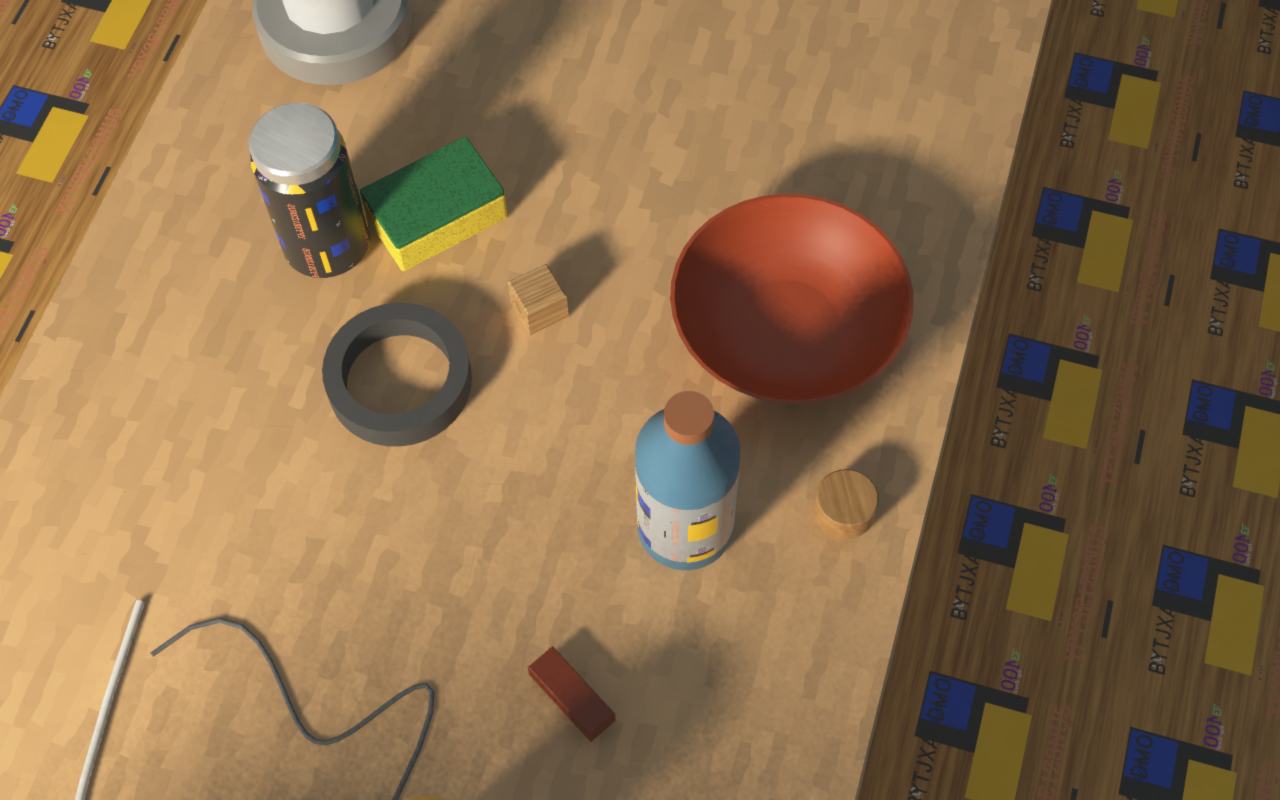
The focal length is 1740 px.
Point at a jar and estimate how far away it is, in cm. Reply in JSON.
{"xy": [309, 189], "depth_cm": 118.2}
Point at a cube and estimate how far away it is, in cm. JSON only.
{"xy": [538, 299], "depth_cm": 124.0}
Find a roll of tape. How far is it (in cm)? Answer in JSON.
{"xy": [377, 330], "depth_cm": 125.0}
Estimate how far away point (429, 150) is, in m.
1.338
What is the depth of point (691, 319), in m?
1.237
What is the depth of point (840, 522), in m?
1.167
